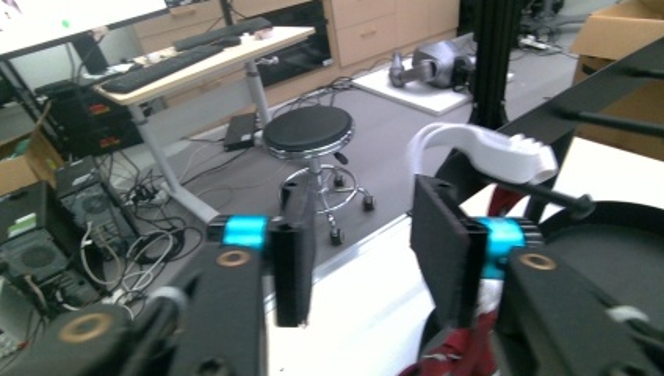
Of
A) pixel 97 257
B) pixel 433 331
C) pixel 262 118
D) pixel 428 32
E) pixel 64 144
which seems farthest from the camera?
pixel 428 32

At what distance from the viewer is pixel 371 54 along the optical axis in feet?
9.02

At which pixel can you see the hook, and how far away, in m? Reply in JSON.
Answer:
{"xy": [484, 144], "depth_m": 0.116}

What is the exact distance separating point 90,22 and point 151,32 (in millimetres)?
820

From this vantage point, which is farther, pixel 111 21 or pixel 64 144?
pixel 64 144

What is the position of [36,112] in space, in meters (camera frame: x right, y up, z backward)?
(-1.710, 0.434, -1.958)

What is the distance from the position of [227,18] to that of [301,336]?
1.63m

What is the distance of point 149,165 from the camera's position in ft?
6.10

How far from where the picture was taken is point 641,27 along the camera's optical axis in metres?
1.15

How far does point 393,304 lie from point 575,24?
12.232 feet

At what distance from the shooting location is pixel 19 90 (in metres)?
1.95

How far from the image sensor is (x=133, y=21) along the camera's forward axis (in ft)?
4.10

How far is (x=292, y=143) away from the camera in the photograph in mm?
1059

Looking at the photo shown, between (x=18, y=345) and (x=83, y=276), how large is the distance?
10.05 inches

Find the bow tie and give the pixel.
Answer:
(470, 356)

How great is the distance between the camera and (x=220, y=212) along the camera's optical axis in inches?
60.63

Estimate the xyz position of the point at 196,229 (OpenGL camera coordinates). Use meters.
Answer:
(-0.571, -0.184, -1.445)

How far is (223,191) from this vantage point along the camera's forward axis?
1673mm

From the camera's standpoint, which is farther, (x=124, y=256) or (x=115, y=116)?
(x=115, y=116)
